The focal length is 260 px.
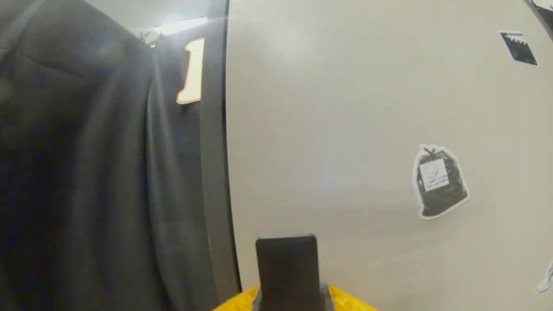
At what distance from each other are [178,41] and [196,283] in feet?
3.331

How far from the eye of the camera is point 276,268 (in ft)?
0.363

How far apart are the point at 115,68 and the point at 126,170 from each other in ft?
1.318

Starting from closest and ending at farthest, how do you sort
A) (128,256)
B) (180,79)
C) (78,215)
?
1. (78,215)
2. (128,256)
3. (180,79)

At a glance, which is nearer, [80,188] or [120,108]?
[80,188]

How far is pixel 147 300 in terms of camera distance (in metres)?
0.651

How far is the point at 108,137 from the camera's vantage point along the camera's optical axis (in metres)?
0.697

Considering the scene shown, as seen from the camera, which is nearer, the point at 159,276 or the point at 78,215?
the point at 78,215

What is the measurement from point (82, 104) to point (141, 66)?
0.327 metres

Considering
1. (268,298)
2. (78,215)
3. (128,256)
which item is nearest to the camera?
(268,298)

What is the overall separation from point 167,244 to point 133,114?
507mm

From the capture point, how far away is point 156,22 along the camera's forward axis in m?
0.974

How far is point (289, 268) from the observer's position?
0.361ft

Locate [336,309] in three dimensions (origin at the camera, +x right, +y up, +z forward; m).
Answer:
(0.026, -0.079, 0.096)

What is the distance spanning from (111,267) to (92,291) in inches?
4.44

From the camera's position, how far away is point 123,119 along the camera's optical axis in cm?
76.0

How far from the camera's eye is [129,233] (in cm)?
69.4

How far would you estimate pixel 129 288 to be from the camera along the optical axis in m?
0.616

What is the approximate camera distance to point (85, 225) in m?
0.567

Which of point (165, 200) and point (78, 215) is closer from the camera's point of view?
point (78, 215)

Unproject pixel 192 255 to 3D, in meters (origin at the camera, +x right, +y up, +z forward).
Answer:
(-0.264, -0.345, 0.725)

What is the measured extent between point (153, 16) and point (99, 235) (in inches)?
42.23

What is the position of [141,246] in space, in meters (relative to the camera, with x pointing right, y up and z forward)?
(-0.440, -0.317, 0.715)
